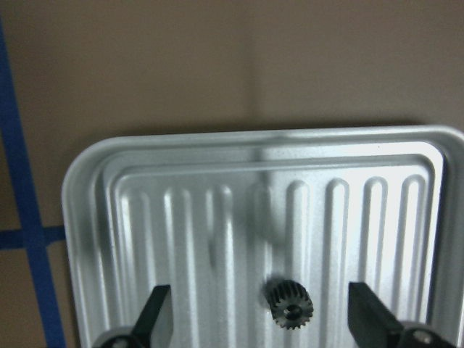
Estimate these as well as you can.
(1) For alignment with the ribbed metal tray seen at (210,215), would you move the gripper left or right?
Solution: Left.
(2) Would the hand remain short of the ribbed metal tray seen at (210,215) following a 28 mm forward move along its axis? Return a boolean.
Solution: False
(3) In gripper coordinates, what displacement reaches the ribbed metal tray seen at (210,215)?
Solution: Left 23 mm; up 35 mm; forward 14 mm.
